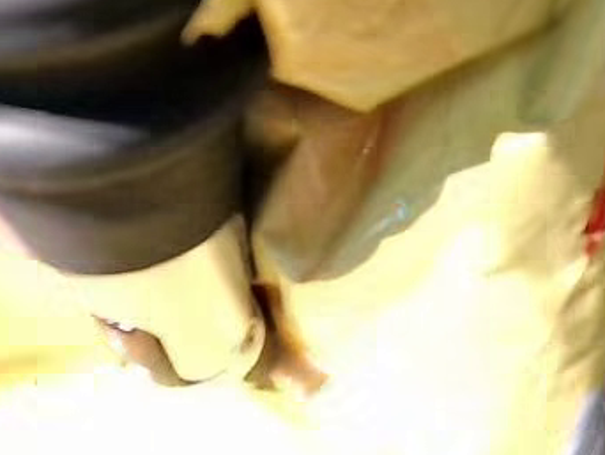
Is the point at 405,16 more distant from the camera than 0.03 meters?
Yep.
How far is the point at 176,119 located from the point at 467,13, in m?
Roughly 0.037 meters.
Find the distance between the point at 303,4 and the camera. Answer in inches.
Roughly 2.4 inches.
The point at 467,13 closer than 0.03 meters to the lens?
Nope.
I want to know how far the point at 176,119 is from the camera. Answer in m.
Roughly 0.063 meters.
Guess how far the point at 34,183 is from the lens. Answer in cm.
Roughly 6.5 centimeters.
